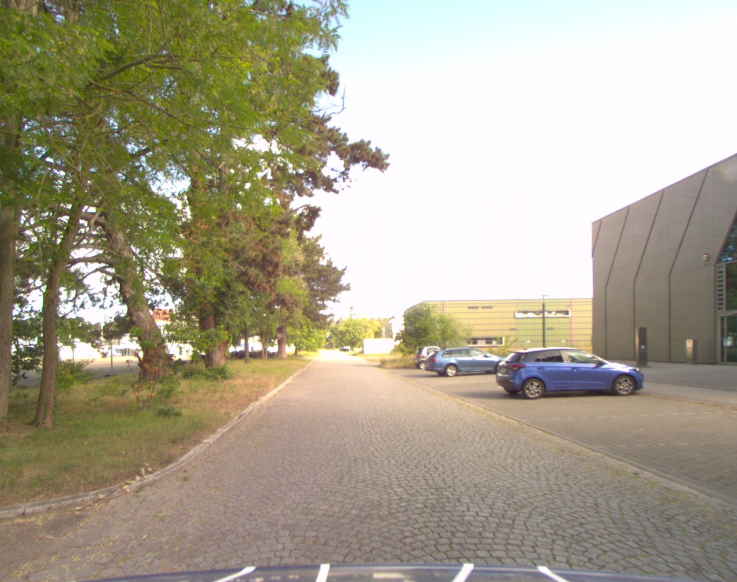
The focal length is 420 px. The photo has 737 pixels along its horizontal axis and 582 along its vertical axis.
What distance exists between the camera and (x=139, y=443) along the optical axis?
5.99 metres

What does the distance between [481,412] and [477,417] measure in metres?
1.09

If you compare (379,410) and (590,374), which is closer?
(379,410)

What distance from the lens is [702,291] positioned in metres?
23.8

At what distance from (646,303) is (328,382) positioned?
67.4 ft

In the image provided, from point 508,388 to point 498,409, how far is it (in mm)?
1846

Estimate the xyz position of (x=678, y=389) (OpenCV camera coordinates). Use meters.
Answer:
(9.85, 3.25, 14.42)

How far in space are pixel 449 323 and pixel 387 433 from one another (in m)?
64.5

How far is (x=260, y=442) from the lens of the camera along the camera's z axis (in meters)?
7.29

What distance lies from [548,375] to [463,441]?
21.0 feet

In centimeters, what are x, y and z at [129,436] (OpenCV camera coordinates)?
(-394, 237, 632)

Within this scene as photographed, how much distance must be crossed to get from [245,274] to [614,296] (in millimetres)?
24964

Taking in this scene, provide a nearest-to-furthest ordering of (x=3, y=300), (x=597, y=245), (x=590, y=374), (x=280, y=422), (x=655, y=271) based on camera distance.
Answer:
(x=3, y=300) → (x=280, y=422) → (x=590, y=374) → (x=655, y=271) → (x=597, y=245)

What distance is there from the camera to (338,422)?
353 inches

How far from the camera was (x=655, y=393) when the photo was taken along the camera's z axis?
44.6ft

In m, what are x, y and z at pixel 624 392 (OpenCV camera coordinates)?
(7.25, 2.99, 12.71)

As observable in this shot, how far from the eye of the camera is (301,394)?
14814 millimetres

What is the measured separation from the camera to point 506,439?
300 inches

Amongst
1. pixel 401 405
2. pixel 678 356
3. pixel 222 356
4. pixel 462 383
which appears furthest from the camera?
pixel 678 356

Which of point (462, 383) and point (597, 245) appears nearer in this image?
point (462, 383)

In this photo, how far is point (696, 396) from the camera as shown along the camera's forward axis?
1263cm

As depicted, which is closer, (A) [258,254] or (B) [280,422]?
(B) [280,422]

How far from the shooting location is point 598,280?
32.4 m
